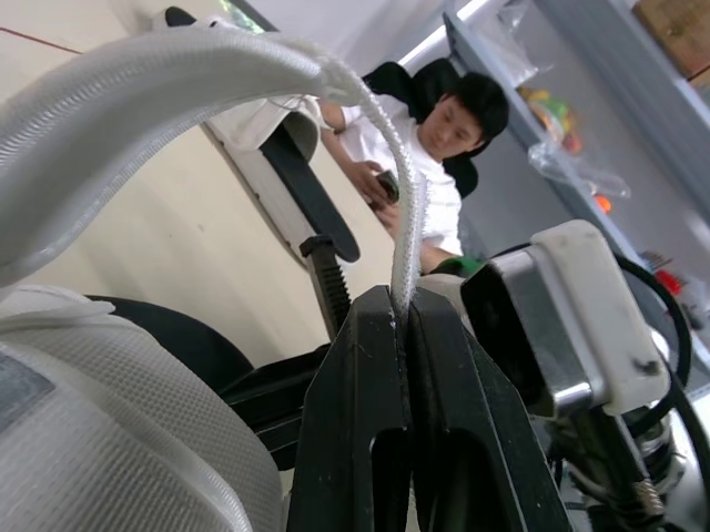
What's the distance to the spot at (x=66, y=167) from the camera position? Somewhere near 73 mm.
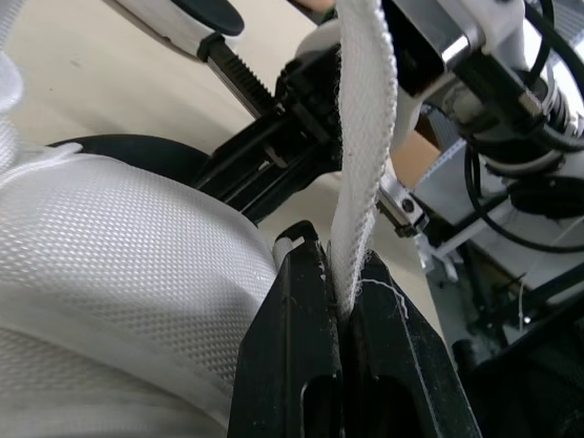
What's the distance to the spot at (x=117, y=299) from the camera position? Somewhere near 77 mm.
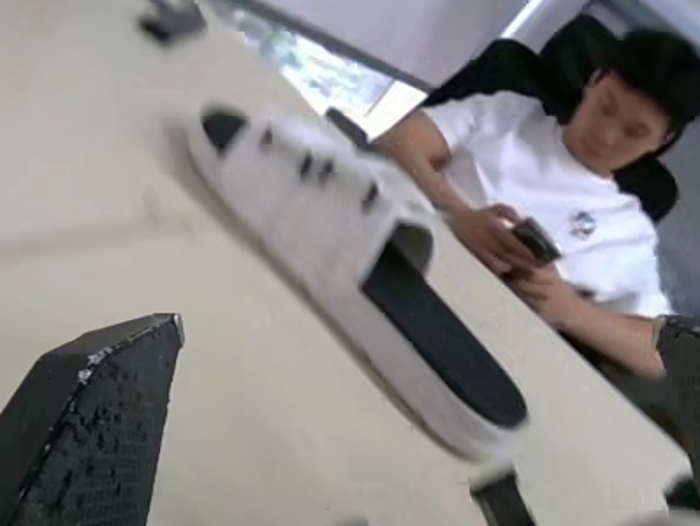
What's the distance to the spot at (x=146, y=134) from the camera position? Somewhere near 404 mm.
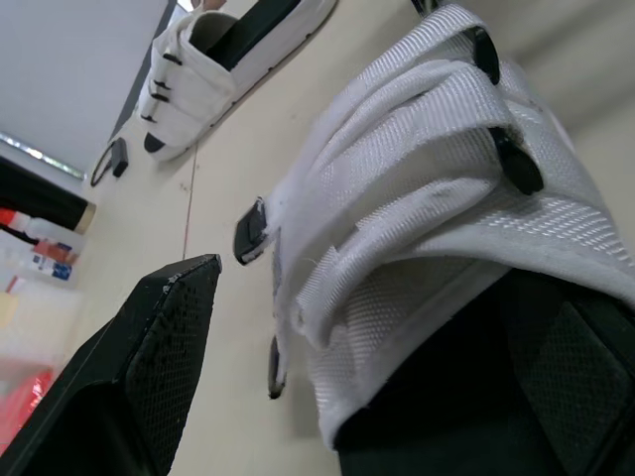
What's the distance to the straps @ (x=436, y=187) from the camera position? Somewhere near 70 mm.
